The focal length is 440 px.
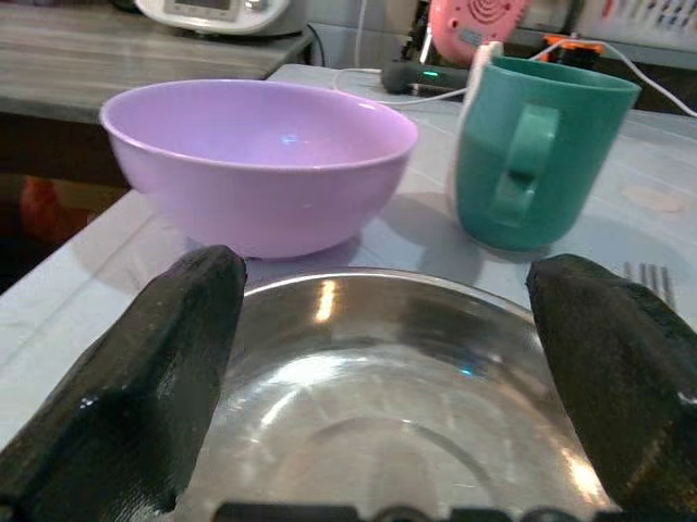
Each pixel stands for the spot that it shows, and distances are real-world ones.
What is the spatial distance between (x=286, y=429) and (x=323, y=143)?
0.17m

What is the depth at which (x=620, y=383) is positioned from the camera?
6.8 cm

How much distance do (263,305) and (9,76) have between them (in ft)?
1.47

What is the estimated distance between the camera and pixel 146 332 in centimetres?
6.2

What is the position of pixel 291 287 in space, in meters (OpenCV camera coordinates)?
(-0.020, 0.011, 0.150)

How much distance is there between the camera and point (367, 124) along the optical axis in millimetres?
243

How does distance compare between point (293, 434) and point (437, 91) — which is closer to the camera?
point (293, 434)

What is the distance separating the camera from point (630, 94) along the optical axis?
0.20 metres

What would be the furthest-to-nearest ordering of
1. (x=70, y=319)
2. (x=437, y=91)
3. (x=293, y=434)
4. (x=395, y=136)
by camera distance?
(x=437, y=91) > (x=395, y=136) > (x=70, y=319) > (x=293, y=434)

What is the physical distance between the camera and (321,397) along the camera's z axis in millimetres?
150

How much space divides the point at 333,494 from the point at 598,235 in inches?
9.60

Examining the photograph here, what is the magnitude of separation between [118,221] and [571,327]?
227mm

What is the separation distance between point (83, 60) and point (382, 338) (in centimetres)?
54.6

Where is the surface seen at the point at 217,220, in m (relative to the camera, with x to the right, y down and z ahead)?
(-0.050, -0.013, 0.164)

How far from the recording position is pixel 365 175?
0.16 metres

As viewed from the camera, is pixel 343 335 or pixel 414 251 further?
pixel 414 251

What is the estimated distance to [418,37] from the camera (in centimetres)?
65.5

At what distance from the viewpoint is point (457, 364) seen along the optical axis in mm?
161

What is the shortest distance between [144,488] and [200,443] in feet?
0.05

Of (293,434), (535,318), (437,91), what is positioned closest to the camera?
(535,318)

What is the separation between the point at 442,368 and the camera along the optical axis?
162 millimetres

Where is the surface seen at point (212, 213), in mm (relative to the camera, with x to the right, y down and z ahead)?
(-51, -15, 162)

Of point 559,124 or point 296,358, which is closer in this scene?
point 296,358
